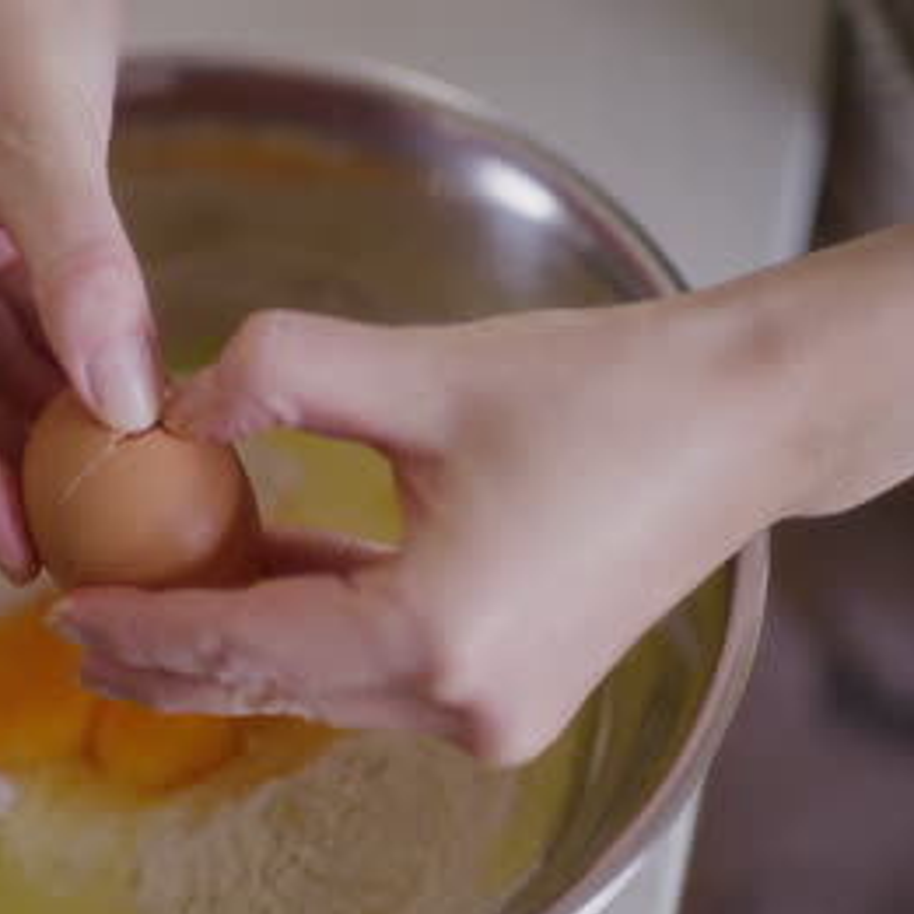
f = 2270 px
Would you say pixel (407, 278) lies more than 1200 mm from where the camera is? No.
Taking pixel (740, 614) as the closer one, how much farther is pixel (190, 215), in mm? 107 mm.
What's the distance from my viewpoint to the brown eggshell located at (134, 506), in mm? 419 mm.
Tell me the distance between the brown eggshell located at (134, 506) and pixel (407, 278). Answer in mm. 140 mm.
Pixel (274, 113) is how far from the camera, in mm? 510 mm.
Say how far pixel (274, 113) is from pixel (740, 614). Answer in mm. 160 mm.
